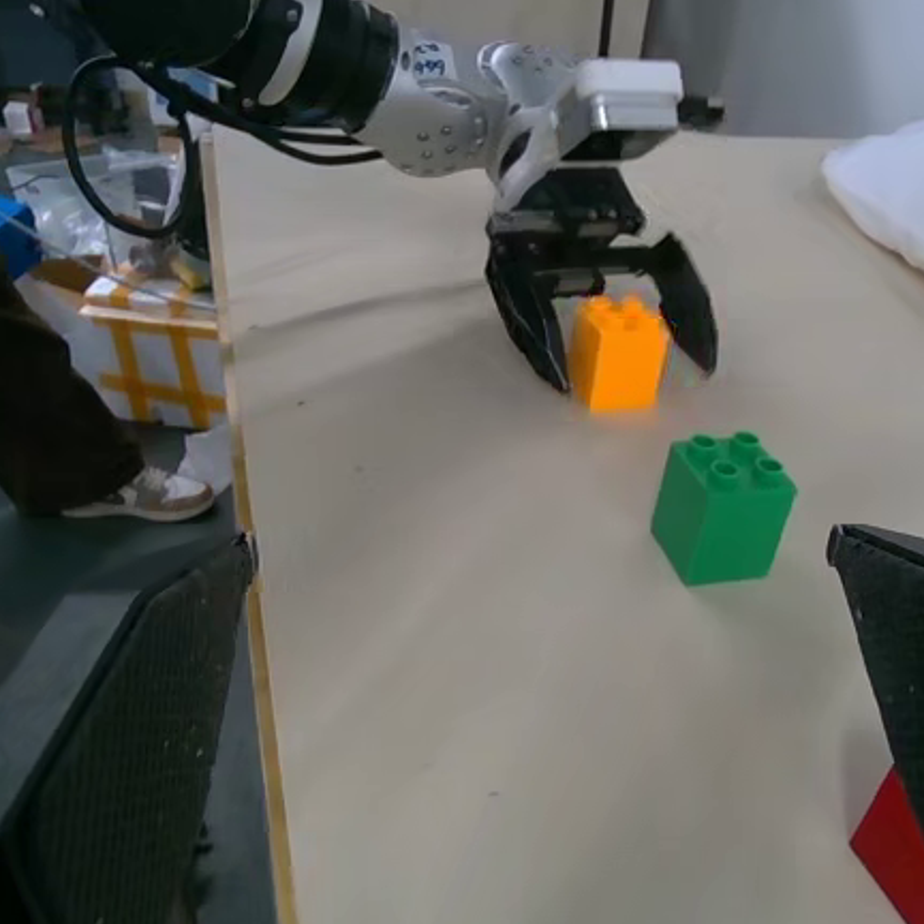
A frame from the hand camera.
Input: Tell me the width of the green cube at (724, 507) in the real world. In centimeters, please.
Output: 4.2 cm wide.
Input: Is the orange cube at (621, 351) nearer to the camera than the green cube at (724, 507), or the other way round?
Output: The green cube is nearer.
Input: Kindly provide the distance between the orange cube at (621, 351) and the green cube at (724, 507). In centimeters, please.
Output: Roughly 11.3 cm.
